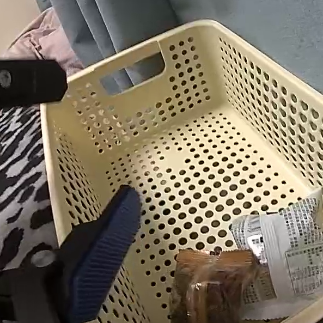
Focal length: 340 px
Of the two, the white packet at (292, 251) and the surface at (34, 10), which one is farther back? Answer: surface at (34, 10)
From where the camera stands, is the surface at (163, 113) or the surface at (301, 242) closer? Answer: surface at (301, 242)
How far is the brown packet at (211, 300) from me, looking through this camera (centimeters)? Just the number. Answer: 20.5
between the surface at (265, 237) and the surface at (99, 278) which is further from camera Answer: surface at (265, 237)
